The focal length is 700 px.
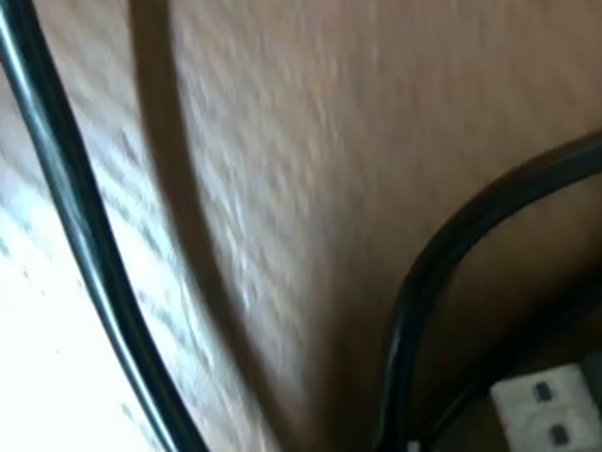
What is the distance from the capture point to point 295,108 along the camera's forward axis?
0.294ft

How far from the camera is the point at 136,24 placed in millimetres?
89

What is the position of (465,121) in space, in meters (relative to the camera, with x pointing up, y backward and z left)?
(0.013, -0.088, -0.021)

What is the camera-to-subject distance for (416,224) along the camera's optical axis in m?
0.091

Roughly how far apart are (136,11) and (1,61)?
1.7cm

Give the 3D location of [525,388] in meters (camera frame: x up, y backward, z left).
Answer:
(-0.022, -0.093, -0.031)

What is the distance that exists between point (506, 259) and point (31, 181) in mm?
63

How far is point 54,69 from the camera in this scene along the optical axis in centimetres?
8.8

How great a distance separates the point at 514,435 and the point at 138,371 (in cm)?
5.1

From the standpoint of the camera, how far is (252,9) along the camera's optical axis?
0.088 m

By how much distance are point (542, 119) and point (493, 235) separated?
0.053 ft

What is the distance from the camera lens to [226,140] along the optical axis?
9.1cm

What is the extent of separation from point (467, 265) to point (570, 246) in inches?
0.56

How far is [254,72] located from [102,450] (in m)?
0.057

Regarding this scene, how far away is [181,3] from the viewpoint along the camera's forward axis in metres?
0.088

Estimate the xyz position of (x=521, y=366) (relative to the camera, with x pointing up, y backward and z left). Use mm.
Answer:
(-20, -94, -31)

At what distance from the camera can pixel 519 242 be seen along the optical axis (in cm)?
9.1

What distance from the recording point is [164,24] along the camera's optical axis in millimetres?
89
